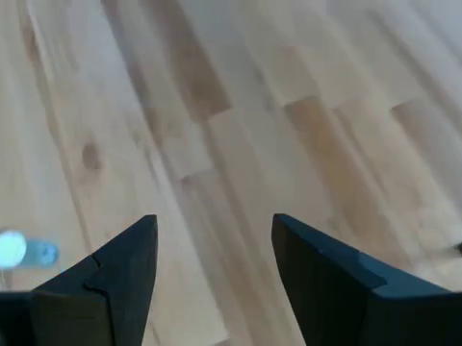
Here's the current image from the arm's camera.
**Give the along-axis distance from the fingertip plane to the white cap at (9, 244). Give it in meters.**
0.104 m.

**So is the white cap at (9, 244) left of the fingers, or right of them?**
Left.

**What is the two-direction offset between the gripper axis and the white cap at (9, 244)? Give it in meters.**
0.148 m left, 0.078 m down.

